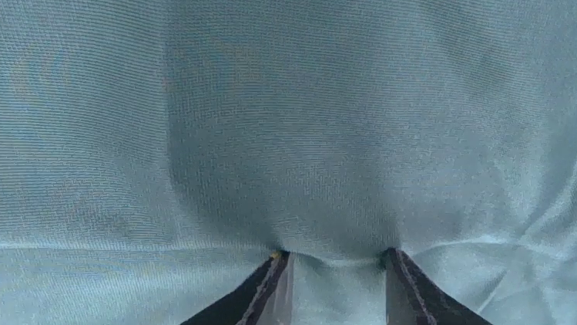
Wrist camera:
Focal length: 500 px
Is the napkin at x=303, y=87 left or right of the gripper, and by how much? Roughly is fine.
Answer: left 8 mm
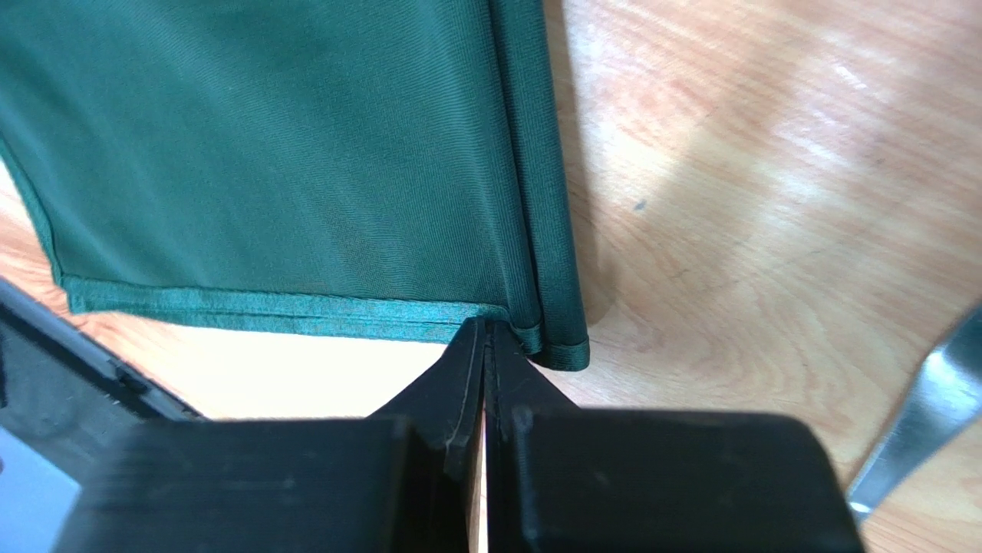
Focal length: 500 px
Is the napkin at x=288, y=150 left or right of the gripper, and by how much?
A) right 61 mm B) left 61 mm
Answer: B
